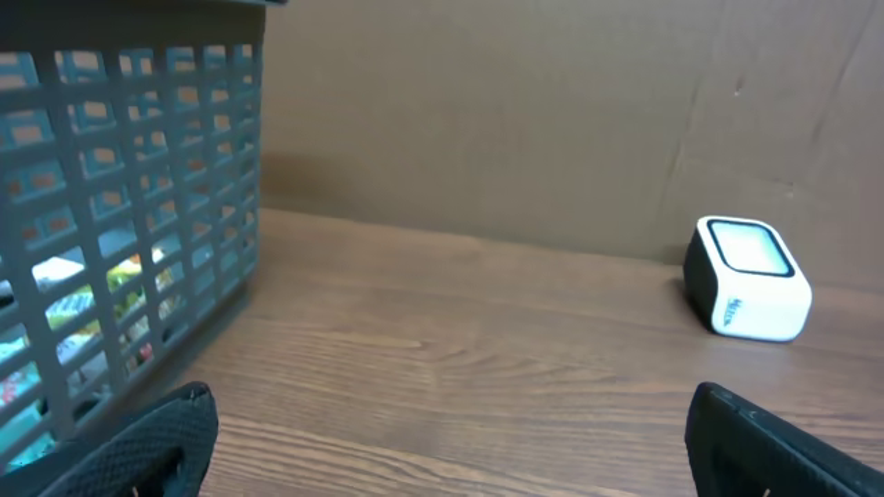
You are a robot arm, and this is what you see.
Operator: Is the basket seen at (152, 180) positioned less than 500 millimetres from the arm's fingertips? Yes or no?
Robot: Yes.
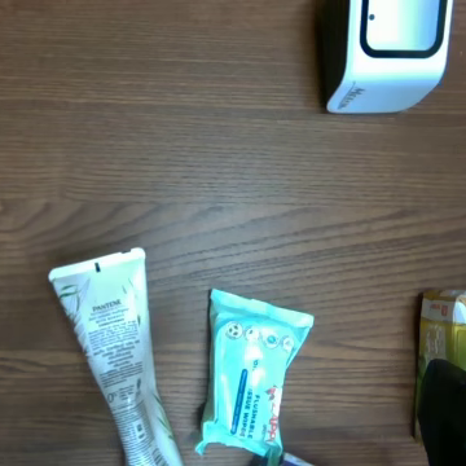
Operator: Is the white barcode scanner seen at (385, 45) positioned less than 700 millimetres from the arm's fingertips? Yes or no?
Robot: Yes.
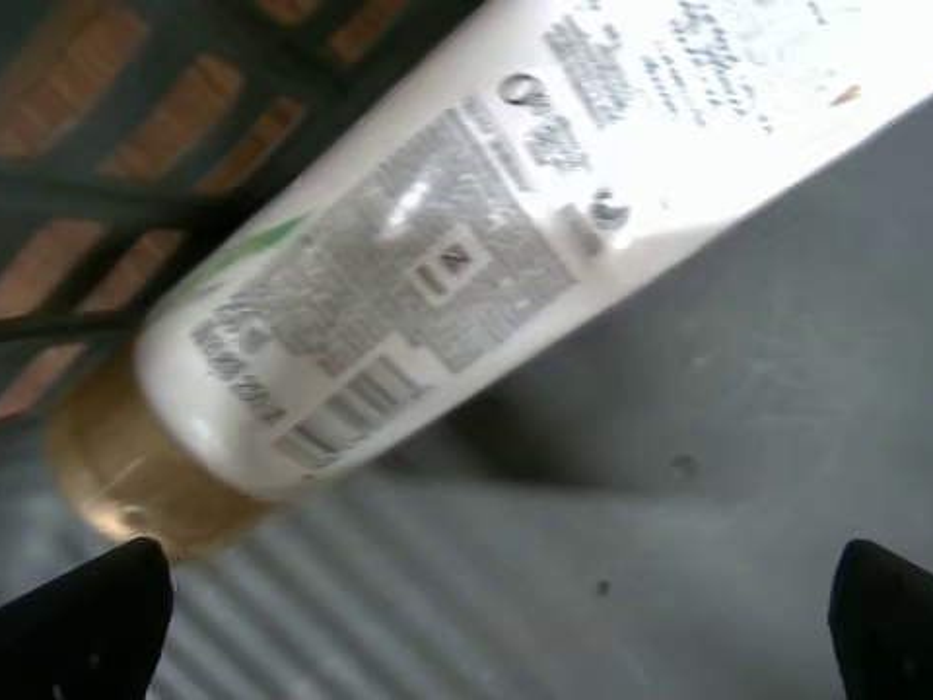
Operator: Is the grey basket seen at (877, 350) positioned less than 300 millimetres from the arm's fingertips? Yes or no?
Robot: Yes.
